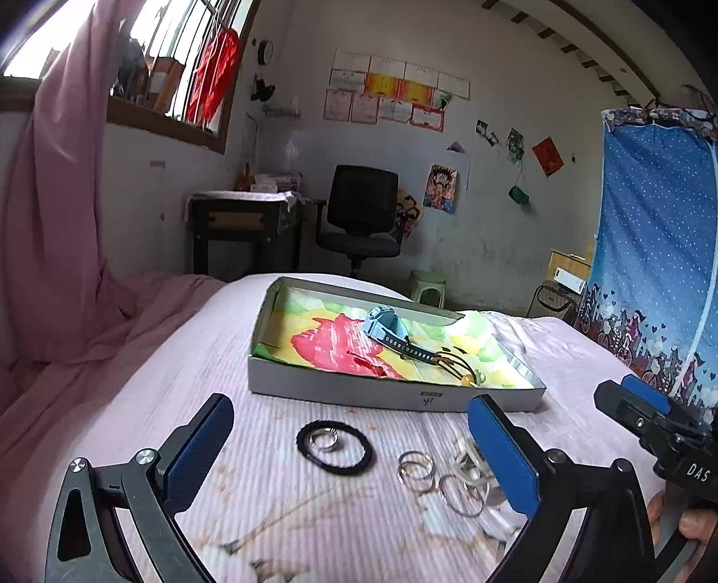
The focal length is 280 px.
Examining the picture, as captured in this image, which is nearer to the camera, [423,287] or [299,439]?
[299,439]

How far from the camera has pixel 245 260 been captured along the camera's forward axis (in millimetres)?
1827

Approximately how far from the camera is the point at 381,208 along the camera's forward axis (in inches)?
74.68

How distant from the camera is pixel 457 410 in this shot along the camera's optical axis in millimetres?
262

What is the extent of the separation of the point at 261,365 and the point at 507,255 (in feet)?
8.621

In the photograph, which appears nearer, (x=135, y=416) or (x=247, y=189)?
(x=135, y=416)

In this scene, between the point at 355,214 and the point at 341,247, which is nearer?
the point at 341,247

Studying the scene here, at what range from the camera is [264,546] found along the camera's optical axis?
0.095 meters

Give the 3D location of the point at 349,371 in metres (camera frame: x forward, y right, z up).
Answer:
(0.286, -0.010, -0.083)

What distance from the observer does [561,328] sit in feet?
2.132

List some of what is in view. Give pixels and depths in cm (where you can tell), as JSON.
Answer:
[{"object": "office chair", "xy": [363, 216], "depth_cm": 190.8}, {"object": "blue dotted cloth", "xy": [659, 271]}, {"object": "desk", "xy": [245, 230], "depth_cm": 101.0}, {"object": "black hair tie", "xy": [335, 448]}, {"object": "shallow grey box", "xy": [356, 394], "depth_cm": 23.2}, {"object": "blue watch", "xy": [386, 324], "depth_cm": 38.9}]

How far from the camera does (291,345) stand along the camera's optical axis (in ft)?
1.006

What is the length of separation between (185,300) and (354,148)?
179.9 cm

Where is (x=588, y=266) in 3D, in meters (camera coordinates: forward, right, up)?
(1.285, 1.384, 0.187)

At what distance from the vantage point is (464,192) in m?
2.165

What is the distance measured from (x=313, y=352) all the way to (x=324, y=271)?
6.501ft

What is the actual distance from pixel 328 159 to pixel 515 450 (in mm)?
2216

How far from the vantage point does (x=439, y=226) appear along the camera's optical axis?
224.3cm
